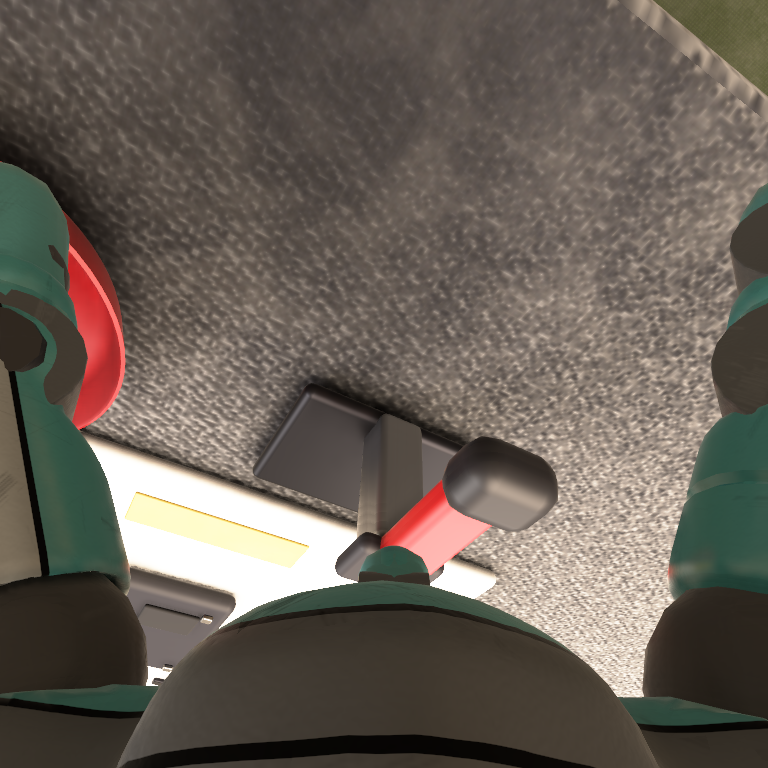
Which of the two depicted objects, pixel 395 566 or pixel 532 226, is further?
pixel 532 226

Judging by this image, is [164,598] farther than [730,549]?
Yes

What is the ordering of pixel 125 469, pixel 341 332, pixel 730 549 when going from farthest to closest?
pixel 125 469, pixel 341 332, pixel 730 549

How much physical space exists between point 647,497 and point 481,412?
0.162 m

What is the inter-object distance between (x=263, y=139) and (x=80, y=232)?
0.095 metres

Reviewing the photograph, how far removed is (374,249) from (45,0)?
0.166 meters

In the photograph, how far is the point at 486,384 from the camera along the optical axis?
34.9 cm

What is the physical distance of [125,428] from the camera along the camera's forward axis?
38.6cm

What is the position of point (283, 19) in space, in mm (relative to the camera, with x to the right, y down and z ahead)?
(-40, -144, 220)

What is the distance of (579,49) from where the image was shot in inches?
8.81

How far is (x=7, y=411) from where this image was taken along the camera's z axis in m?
0.064

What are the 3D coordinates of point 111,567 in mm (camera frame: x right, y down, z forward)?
(-31, 21, 62)

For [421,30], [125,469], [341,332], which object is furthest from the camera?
[125,469]

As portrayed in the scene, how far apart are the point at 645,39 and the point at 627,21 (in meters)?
0.011

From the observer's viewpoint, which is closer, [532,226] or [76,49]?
[76,49]

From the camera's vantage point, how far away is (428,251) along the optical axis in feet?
0.942

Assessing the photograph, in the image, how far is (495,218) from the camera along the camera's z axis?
0.898 ft

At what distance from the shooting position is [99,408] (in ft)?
0.998

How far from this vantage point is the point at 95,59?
0.231m

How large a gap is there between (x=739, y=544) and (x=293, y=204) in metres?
0.252

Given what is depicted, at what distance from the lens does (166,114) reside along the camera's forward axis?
245 mm

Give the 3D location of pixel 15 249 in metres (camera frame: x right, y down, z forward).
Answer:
(-0.055, -0.020, 0.083)

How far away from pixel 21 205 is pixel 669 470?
1.371 feet
